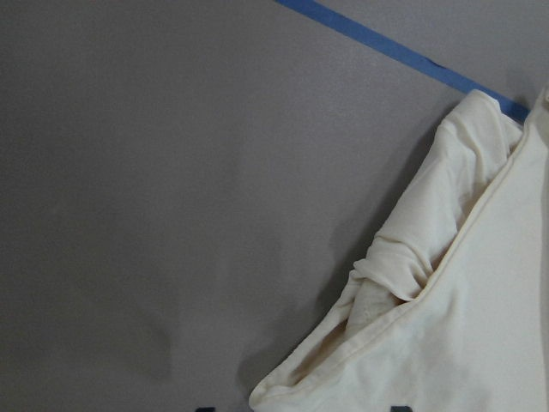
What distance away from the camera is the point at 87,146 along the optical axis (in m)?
0.17

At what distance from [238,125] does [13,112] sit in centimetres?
9.4

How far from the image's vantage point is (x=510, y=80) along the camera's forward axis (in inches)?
9.69

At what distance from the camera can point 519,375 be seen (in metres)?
0.22

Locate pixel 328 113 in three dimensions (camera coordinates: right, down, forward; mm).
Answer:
(28, -49, 206)

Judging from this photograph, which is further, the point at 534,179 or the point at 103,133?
the point at 534,179

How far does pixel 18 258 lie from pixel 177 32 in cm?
12.0

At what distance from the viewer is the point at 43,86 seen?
167 millimetres

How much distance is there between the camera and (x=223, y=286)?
0.18 m

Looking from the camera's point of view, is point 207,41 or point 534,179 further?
point 534,179

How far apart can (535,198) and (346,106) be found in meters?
0.13

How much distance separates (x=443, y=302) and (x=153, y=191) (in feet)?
0.47

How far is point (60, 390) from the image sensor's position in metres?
0.16

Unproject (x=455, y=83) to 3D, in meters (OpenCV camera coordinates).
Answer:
(0.105, -0.073, 0.232)

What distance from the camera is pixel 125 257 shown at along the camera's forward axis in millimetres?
172

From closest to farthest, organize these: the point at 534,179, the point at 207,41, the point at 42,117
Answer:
the point at 42,117 < the point at 207,41 < the point at 534,179

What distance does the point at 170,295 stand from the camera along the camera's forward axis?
0.18 metres

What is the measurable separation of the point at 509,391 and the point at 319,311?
11.5 centimetres

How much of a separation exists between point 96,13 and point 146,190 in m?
0.08

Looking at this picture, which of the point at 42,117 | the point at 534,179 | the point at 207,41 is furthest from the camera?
the point at 534,179

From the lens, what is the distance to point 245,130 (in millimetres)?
192

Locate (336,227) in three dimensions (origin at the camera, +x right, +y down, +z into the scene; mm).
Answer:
(32, 10, 204)

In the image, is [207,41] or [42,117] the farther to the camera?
[207,41]
